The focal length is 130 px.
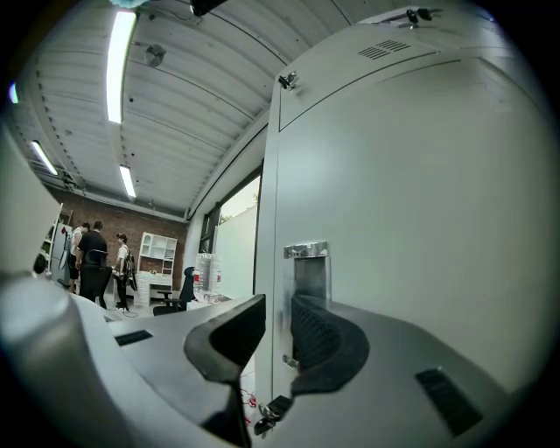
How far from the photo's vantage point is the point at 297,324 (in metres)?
0.09

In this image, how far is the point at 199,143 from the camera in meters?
1.60

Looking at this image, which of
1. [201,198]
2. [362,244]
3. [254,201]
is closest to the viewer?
[362,244]

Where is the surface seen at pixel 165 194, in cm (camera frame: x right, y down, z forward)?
(-284.4, -83.4, 265.7)

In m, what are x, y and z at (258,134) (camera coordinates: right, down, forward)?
(-0.253, -1.127, 1.387)

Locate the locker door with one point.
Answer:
[412, 228]

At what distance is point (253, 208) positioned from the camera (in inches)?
66.32

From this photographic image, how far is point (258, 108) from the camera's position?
1.24 m

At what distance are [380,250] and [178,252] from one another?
4302 millimetres

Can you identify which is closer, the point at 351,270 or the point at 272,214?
the point at 351,270

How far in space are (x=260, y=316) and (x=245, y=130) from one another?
193.3 cm

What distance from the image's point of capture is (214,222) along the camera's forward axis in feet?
8.65

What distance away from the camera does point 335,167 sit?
10.6 centimetres

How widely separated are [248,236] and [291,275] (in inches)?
62.04

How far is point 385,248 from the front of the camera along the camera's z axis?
0.197ft

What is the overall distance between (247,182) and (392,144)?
7.117 ft

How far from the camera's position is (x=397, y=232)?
2.48 inches

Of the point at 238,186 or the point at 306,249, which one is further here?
the point at 238,186
